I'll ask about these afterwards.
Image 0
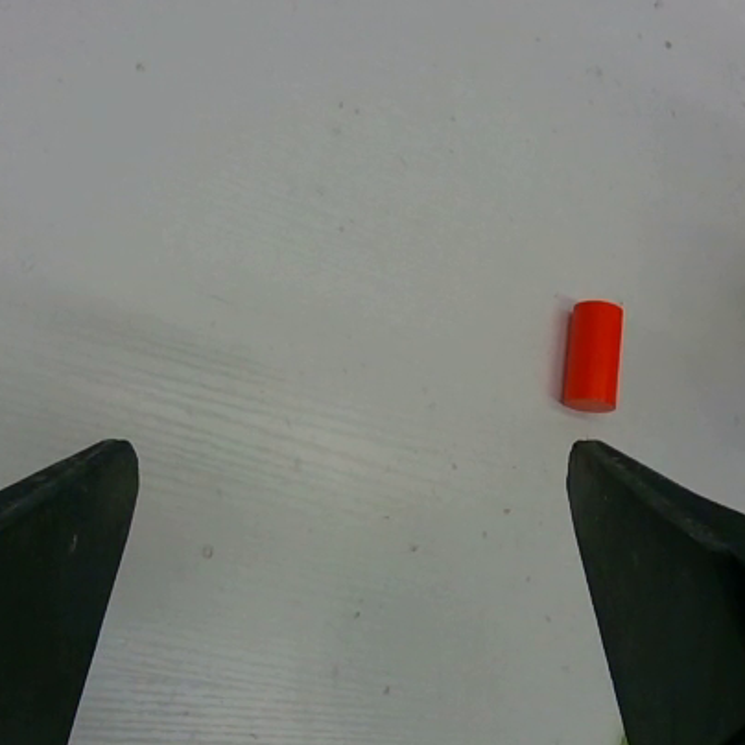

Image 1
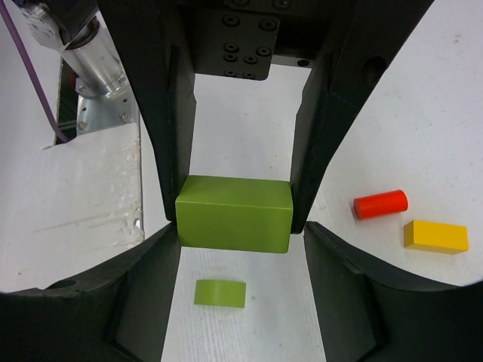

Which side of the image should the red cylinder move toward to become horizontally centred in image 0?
left
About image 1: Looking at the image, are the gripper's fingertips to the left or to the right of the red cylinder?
left
